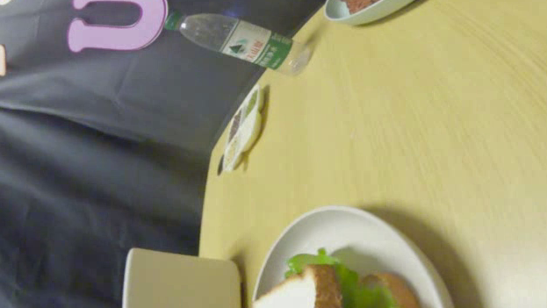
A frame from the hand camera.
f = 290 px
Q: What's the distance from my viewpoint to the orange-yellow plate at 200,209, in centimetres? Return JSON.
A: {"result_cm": null}
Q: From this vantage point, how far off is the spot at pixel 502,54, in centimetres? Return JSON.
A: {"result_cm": 13.6}
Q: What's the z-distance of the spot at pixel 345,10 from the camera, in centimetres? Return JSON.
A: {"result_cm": 35.4}
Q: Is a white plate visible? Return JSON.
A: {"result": true}
